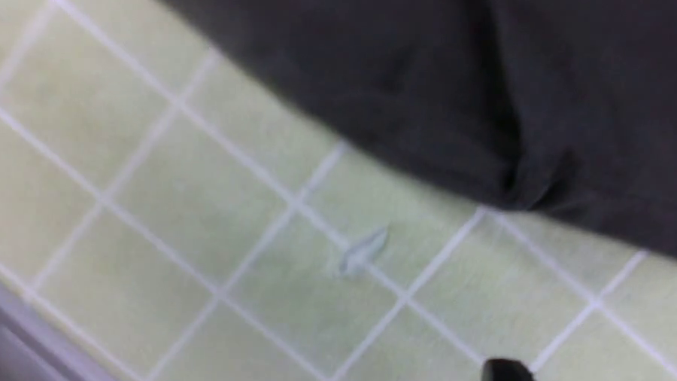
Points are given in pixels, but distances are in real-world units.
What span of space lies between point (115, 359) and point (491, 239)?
0.439 ft

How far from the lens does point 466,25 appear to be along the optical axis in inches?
8.09

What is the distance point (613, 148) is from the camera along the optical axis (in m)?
0.20

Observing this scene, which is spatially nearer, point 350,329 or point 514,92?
point 514,92

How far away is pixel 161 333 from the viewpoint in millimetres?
235

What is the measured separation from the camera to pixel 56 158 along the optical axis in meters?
0.23

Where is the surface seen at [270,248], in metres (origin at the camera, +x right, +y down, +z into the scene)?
(-0.023, 0.019, 0.228)

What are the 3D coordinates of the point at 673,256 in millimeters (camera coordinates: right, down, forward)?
(108, 21, 212)

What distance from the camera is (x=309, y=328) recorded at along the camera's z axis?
9.04 inches

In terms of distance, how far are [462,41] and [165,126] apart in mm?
98

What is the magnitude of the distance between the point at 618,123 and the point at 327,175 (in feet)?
0.30

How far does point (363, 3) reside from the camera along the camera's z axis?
8.28 inches

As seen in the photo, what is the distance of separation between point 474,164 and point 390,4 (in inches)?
2.14

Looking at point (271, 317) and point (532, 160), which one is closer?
point (532, 160)

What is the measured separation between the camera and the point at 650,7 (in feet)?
0.65

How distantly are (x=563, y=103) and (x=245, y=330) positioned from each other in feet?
0.41

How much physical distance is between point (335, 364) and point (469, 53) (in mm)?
111

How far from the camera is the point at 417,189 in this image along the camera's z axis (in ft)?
0.72

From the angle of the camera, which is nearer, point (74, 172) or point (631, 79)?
point (631, 79)

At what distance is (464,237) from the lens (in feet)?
0.72

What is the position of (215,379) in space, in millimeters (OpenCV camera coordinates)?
(-42, 65, 234)
